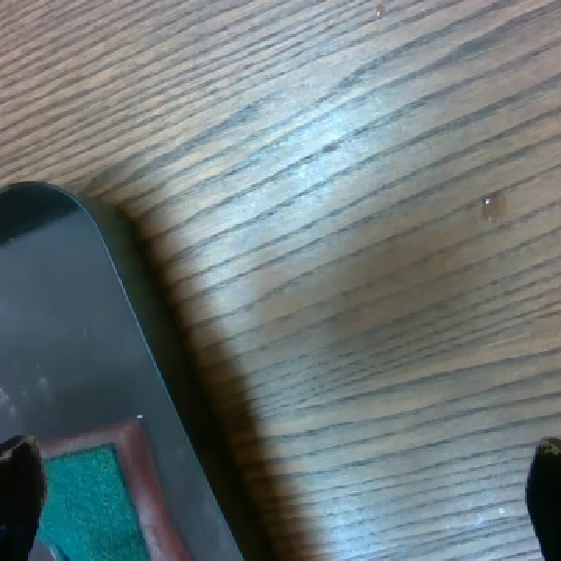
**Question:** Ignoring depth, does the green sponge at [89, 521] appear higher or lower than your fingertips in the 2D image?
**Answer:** Lower.

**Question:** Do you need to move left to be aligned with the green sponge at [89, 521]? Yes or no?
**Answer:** Yes.

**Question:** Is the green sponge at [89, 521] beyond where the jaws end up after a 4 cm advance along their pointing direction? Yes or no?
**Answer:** Yes.

